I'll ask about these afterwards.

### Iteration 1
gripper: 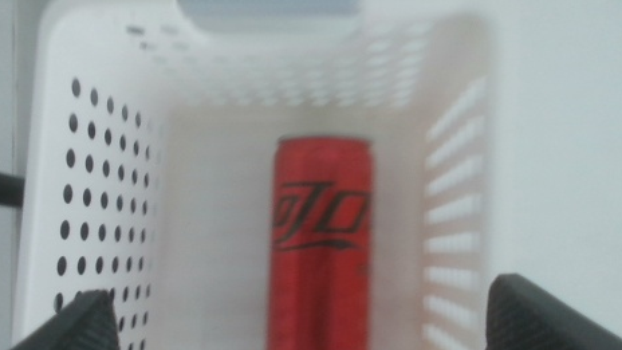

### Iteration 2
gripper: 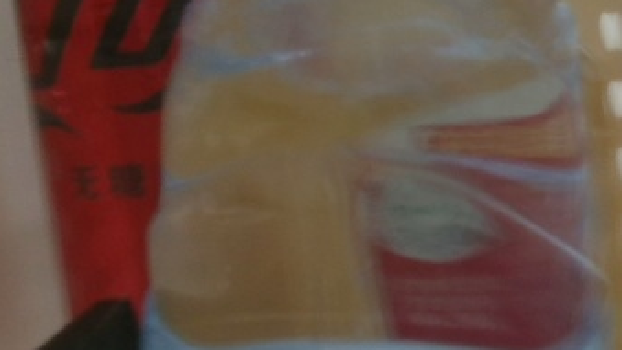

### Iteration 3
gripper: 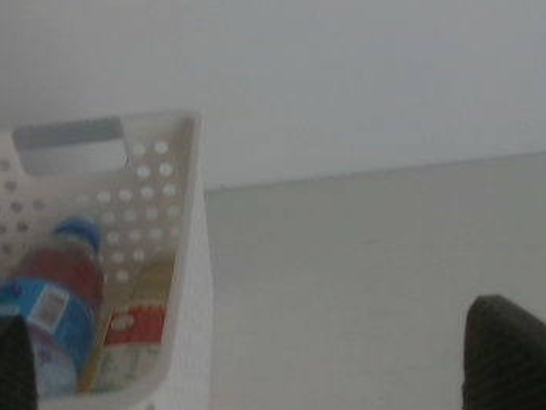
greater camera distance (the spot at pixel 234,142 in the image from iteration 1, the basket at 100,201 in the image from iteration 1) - The spot at pixel 234,142 in the image from iteration 1.
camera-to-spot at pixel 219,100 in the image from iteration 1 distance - 357 mm.
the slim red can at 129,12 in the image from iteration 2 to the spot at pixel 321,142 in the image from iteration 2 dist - 46 mm.
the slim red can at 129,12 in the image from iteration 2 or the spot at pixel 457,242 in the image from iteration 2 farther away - The slim red can at 129,12 in the image from iteration 2.
